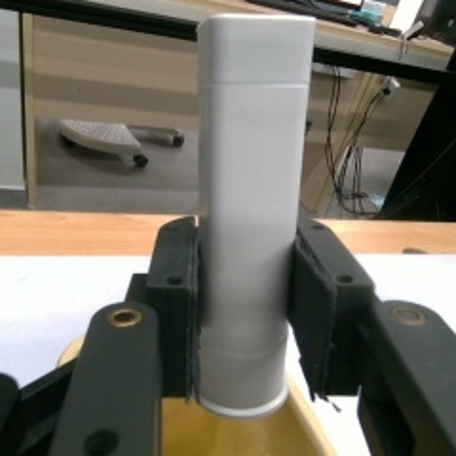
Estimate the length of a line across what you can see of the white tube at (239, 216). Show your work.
Physical size ≈ 2.0 cm
Endpoints: (200, 216), (295, 216)
Apparent size = 295 - 200 = 95 px
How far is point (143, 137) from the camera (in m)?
2.035
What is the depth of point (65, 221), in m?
0.416
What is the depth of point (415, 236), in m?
0.541
